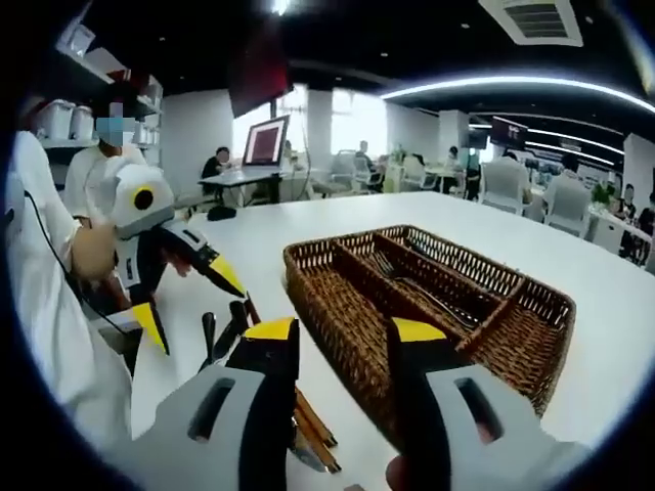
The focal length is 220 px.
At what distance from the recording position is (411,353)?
0.072 metres

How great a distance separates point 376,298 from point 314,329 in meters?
0.082

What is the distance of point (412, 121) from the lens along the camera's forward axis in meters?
4.524

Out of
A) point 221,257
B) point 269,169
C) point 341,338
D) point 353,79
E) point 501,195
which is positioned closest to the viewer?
point 341,338

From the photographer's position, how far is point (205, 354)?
0.539ft

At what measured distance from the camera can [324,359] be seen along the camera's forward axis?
0.180 meters

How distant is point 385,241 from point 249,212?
517 millimetres

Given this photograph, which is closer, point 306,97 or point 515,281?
point 515,281

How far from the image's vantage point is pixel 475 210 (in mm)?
772

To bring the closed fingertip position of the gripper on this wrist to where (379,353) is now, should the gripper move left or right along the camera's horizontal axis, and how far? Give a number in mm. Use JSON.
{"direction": "right", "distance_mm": 28}

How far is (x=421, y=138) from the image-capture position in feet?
15.524

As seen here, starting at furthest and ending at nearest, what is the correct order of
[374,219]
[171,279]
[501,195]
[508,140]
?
[508,140], [501,195], [374,219], [171,279]

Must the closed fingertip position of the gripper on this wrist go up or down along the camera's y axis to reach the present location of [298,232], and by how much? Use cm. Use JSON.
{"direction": "up", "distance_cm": 5.1}

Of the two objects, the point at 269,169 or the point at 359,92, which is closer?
the point at 269,169

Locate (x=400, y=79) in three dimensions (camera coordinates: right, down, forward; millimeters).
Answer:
(1167, -2889, 3277)

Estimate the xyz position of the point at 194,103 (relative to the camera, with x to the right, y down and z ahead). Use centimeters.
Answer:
(-256.0, -225.2, 271.1)

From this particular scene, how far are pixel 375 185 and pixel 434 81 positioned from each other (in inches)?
94.45

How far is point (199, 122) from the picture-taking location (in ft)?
9.357

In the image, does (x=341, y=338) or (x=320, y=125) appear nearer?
(x=341, y=338)

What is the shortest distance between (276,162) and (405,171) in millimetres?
2886

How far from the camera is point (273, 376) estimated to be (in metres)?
0.065

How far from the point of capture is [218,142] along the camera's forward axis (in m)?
3.115

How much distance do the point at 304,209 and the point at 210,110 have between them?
368.8cm

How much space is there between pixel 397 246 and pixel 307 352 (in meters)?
0.207

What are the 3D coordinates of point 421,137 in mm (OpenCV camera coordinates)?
(2007, -2290, 4716)

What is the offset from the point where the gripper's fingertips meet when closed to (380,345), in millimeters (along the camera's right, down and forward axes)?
(30, 61, 68)

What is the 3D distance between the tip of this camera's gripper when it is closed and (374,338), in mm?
100
